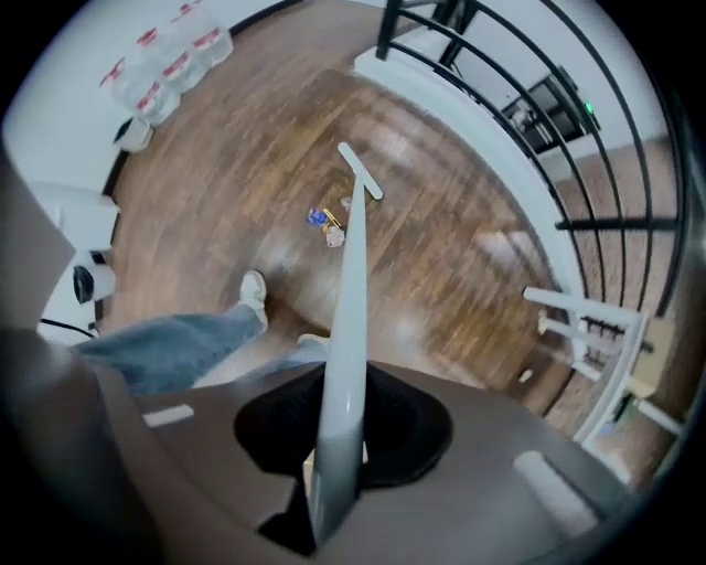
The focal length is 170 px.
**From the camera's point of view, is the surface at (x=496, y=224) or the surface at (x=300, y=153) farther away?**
The surface at (x=496, y=224)

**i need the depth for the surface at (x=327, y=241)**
About 25.3 inches

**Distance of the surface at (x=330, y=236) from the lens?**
About 25.2 inches

